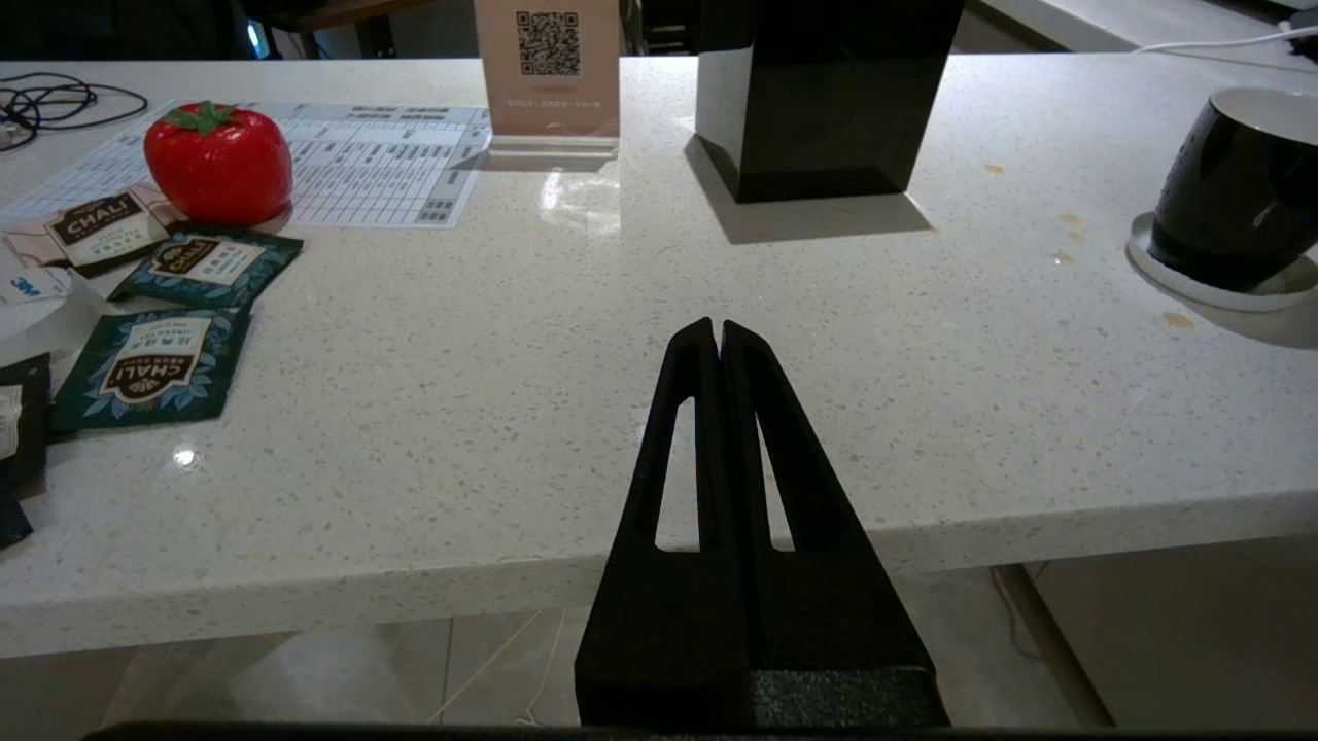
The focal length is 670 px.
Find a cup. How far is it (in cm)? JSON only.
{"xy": [1236, 196], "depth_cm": 37.5}
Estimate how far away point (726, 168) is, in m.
0.50
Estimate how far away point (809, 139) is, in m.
0.46
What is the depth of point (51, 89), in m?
0.62
